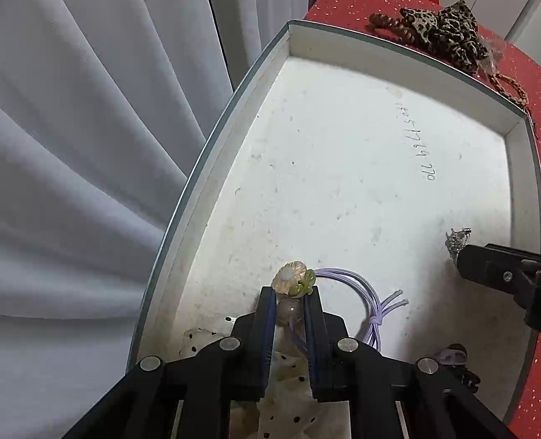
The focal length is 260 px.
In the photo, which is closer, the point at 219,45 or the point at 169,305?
the point at 169,305

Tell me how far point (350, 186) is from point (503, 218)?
0.121 meters

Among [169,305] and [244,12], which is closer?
[169,305]

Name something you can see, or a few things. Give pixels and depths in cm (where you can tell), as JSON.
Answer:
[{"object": "earring", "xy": [456, 239], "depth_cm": 12.8}, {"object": "white curtain", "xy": [78, 151], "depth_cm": 21.0}, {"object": "cream polka-dot scrunchie", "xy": [283, 416]}, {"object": "lilac hair tie", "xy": [357, 286]}]

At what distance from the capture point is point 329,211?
0.141 meters

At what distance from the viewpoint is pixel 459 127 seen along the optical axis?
15.2cm

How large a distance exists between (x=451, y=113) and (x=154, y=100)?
32.1cm

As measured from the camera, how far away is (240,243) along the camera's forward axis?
141 mm

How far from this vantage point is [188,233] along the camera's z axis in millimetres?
129

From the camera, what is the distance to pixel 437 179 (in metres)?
0.141

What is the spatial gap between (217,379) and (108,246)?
0.293 metres

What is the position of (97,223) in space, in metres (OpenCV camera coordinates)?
(-0.190, 0.002, 0.240)

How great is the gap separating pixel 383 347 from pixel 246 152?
0.451 ft

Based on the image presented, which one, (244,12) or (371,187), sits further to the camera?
(244,12)

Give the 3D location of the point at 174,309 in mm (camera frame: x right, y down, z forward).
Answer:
(-54, 49, 131)

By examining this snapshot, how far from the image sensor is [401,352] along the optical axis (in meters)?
0.114

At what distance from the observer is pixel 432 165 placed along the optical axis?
0.144 meters

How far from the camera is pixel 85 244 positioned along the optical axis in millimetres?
255
